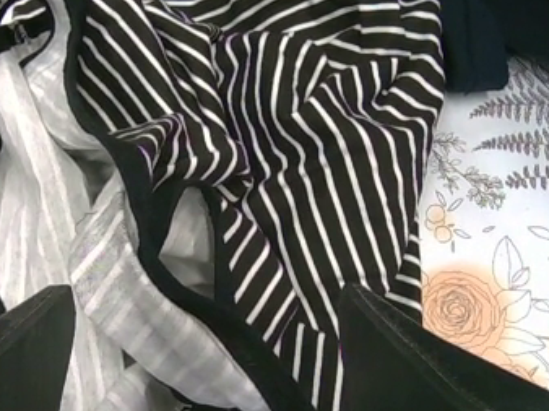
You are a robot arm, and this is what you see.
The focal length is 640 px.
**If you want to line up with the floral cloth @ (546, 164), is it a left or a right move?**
right

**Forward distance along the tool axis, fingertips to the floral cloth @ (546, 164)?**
5.5 in

